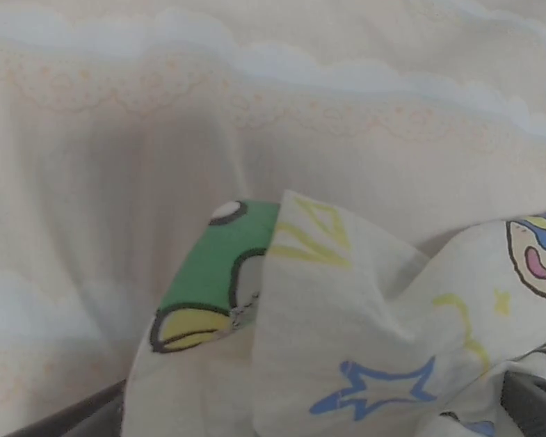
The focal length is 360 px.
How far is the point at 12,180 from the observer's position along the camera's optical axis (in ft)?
0.243

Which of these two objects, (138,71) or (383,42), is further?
(383,42)

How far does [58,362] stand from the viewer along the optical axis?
67 mm

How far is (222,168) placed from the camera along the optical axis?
8.8 cm

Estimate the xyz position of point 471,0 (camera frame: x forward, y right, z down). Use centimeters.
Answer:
(16.2, 10.8, -12.3)

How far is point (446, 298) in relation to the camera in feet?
0.256

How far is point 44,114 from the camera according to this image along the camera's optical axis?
0.080 m

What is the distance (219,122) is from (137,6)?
47 millimetres

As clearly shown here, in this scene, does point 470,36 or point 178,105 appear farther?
point 470,36

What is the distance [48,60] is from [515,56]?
20.9cm

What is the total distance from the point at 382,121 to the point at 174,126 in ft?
0.210

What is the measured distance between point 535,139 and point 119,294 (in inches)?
6.89

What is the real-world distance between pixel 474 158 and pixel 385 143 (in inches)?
1.58

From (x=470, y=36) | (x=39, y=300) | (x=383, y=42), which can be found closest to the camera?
(x=39, y=300)

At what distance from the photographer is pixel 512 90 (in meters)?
0.143

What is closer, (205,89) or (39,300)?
(39,300)

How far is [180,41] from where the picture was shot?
0.096m

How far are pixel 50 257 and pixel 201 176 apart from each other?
3.8 cm

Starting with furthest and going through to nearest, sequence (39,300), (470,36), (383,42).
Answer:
(470,36), (383,42), (39,300)

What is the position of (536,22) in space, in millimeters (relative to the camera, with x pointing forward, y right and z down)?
(185, 176, -135)

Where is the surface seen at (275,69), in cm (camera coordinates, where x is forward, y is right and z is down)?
(10.3, 0.0, -4.4)

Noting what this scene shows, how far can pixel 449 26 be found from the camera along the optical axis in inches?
5.64

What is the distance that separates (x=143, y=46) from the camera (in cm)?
9.2
